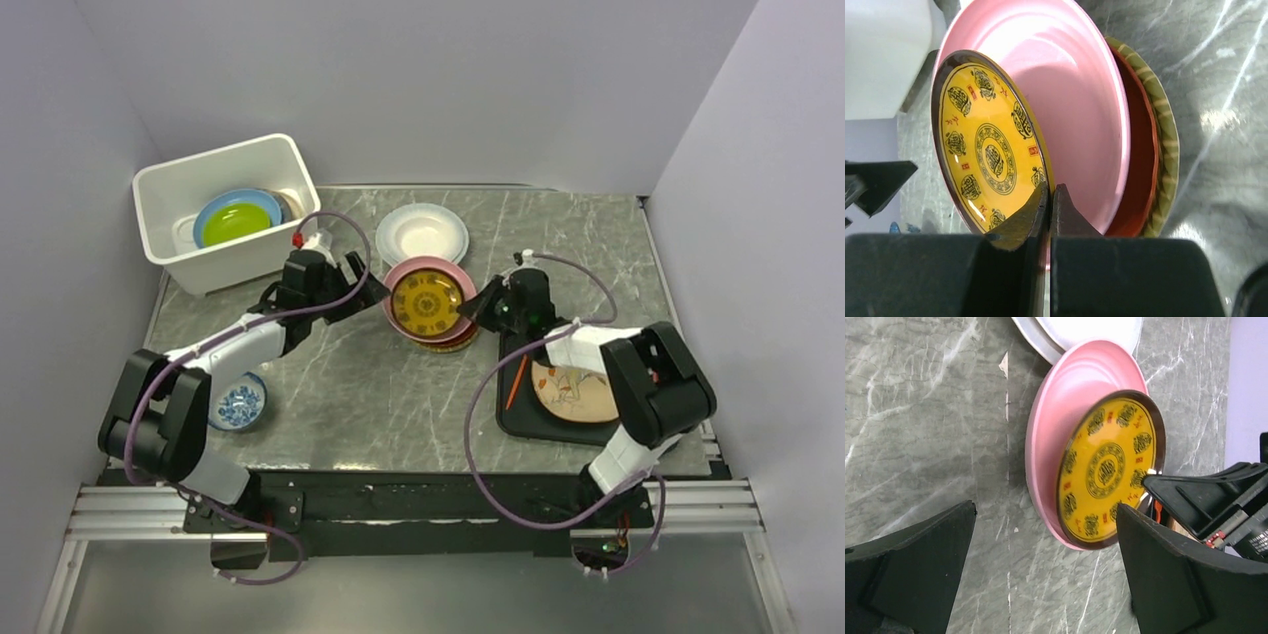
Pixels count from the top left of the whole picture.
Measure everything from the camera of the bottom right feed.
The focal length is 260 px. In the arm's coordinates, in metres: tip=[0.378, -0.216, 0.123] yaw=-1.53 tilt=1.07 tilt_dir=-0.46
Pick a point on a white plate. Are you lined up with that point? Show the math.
White plate: at (1077, 330)
Spot straight below the gripper: (970, 495)
Offset right in the image: about 0.093 m
Offset up in the image: about 0.167 m
Image right, in the arm's axes = (cos(yaw), sin(yaw)) = (cos(-1.53), sin(-1.53)) = (0.041, -0.999)
Image up, in the arm's axes = (-sin(yaw), cos(yaw)) = (0.999, 0.041)
Move = offset right * image right + offset up * image up = 0.093 * (0.041, -0.999) + 0.167 * (0.999, 0.041) = (0.171, -0.086) m
Target = tip + move = (0.378, -0.216) + (0.171, -0.086) = (0.549, -0.302) m
Distance to move = sqrt(0.171^2 + (-0.086)^2) = 0.191 m
Lined up (within 0.02 m)? 0.191 >= 0.02, so no
